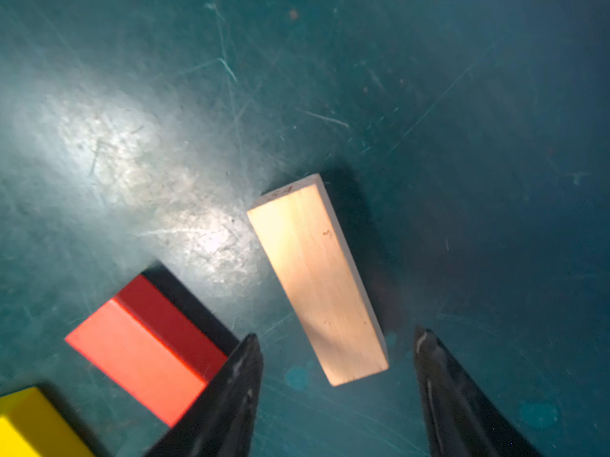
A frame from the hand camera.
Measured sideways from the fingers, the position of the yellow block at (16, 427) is 14.3cm left.
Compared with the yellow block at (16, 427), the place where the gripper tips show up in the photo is higher.
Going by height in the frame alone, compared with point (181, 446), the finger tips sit higher.
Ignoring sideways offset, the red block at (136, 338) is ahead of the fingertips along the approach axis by 1.0cm.
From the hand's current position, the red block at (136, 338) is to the left.
